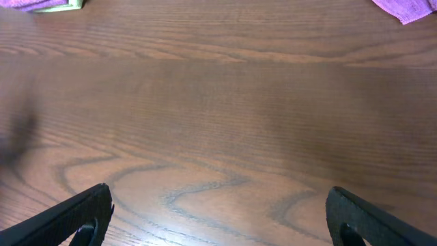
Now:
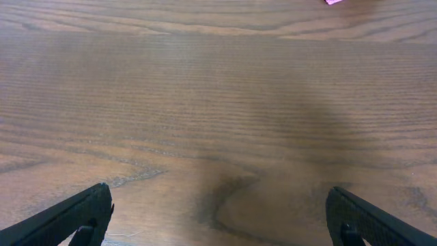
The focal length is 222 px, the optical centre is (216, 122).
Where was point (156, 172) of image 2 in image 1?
[241, 181]
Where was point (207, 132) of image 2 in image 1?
[278, 153]
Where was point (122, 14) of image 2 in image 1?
[206, 41]
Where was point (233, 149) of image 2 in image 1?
[298, 168]
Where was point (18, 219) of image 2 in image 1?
[159, 201]
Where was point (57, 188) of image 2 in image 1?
[177, 185]
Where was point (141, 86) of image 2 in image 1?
[226, 111]
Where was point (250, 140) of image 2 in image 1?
[312, 162]
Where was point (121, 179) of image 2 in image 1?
[218, 183]
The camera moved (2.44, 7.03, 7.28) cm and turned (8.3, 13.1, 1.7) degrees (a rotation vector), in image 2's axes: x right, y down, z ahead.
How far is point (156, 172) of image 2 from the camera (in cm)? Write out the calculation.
Same point in image 1: (241, 181)
Lens distortion: small
Corrected for the turn = (241, 181) rotated by (-8.3, -13.1, -1.7) degrees = (192, 217)
Disparity in y = 217 - 172 = 45 px
Pixels from centre = 217 - 122 = 95 px
Depth = (focal length · move down - pixels from centre · move ahead) / disparity = (222 · 7.03 - 95 · 7.28) / 45 = (1560.66 - 691.6) / 45 = 869.06 / 45 = 19.3 cm
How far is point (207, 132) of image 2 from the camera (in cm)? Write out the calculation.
Same point in image 1: (278, 153)
Lens distortion: small
Corrected for the turn = (278, 153) rotated by (-8.3, -13.1, -1.7) degrees = (228, 184)
Disparity in y = 184 - 132 = 52 px
Pixels from centre = 184 - 122 = 62 px
Depth = (focal length · move down - pixels from centre · move ahead) / disparity = (222 · 7.03 - 62 · 7.28) / 52 = (1560.66 - 451.36) / 52 = 1109.3 / 52 = 21.3 cm
